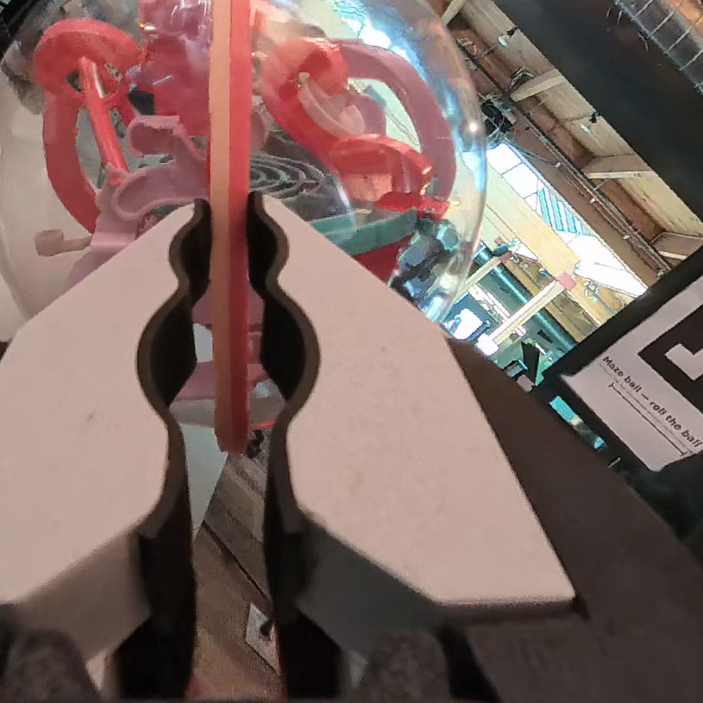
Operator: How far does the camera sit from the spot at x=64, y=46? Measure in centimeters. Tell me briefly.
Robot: The spot at x=64, y=46 appears at a camera distance of 15.4 cm.
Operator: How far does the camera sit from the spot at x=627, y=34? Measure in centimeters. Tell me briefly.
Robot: The spot at x=627, y=34 appears at a camera distance of 416.5 cm.
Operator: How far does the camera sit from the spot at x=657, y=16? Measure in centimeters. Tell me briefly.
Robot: The spot at x=657, y=16 appears at a camera distance of 376.7 cm.
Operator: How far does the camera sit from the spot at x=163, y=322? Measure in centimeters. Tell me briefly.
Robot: The spot at x=163, y=322 appears at a camera distance of 9.6 cm.
